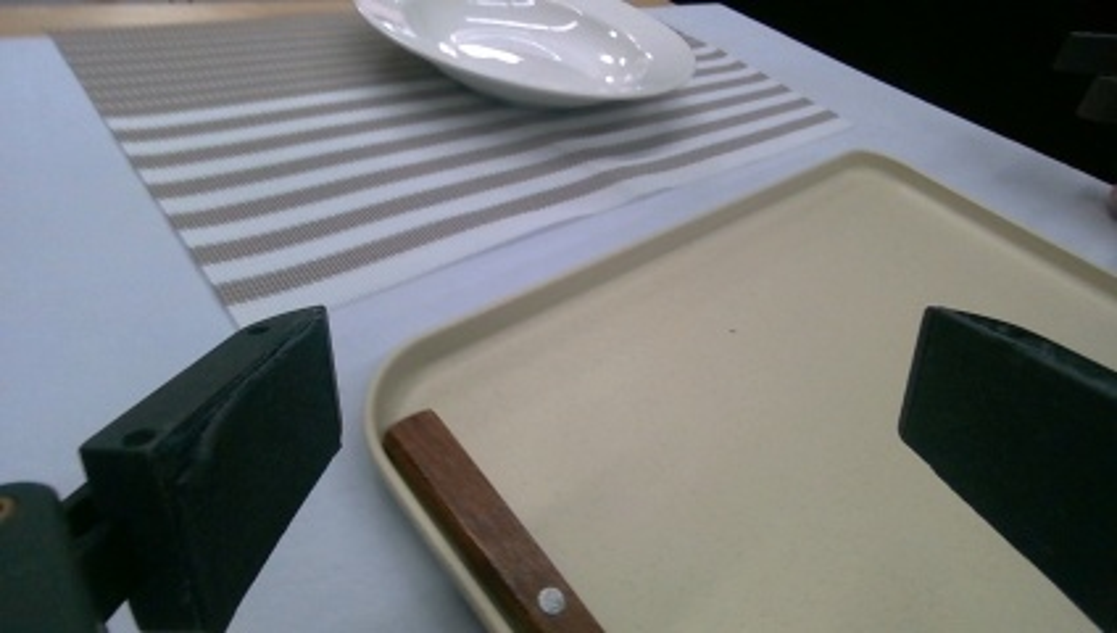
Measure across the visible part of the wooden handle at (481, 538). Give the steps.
Actual span: about 1.5 cm
Endpoints: (461, 554), (514, 514)
Apparent span = sqrt((514 - 461)^2 + (554 - 514)^2) = 66 px
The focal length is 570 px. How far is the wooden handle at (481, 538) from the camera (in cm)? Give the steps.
Distance = focal length * actual span / apparent span = 570 * 1.5 / 66 = 13.0 cm
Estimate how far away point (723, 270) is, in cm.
25.9
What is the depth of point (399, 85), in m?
0.329
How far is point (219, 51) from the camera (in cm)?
31.7
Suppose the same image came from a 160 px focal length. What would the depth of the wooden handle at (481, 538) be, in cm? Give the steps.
Distance = focal length * actual span / apparent span = 160 * 1.5 / 66 = 3.6 cm
